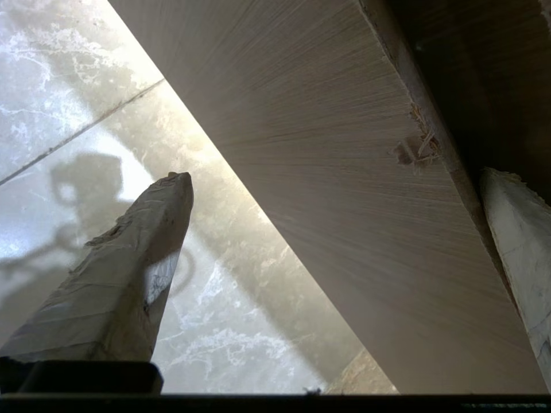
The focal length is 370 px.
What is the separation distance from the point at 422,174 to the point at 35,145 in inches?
18.91

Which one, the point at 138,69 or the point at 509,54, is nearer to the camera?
the point at 509,54

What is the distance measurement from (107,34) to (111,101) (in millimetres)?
83

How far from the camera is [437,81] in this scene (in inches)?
4.85

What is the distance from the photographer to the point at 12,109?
448 millimetres

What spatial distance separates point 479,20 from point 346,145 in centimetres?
6.0

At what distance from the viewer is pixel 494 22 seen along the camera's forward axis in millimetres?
97

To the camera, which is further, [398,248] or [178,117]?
[178,117]

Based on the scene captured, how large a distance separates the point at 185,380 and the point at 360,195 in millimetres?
492

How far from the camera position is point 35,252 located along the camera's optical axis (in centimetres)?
46.6

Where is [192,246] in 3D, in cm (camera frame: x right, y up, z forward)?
(-11.7, -5.7, 53.6)

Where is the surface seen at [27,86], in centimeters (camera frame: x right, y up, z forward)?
(-28.8, 14.0, 45.2)

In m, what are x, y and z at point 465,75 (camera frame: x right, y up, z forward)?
(0.062, 0.043, 0.114)

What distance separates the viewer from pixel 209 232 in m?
0.54

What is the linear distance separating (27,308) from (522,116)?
1.776 feet

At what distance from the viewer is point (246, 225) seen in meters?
0.56

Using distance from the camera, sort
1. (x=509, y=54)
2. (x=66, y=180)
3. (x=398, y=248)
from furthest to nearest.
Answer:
(x=66, y=180) > (x=398, y=248) > (x=509, y=54)

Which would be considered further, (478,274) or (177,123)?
(177,123)

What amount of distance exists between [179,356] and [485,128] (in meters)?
0.52

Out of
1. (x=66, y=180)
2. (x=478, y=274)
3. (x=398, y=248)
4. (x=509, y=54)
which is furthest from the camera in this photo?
(x=66, y=180)

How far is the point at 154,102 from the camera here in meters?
0.50

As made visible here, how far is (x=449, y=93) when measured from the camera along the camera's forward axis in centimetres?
12.3

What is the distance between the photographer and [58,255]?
47.5cm
